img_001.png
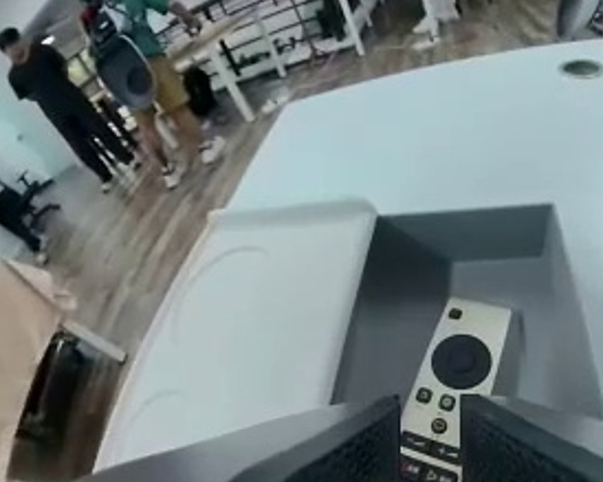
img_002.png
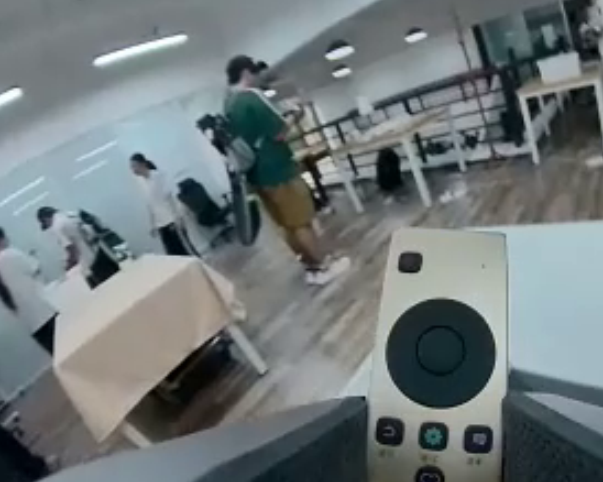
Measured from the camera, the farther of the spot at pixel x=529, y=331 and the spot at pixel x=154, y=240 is the spot at pixel x=154, y=240.
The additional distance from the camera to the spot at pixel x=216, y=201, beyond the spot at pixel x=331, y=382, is four hundred twenty-three centimetres.
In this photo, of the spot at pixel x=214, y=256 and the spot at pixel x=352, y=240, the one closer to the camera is the spot at pixel x=352, y=240.
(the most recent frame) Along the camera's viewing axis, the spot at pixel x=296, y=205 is two hundred thirty-five centimetres out.
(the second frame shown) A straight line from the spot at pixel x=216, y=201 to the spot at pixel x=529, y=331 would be five hundred eighty centimetres long.
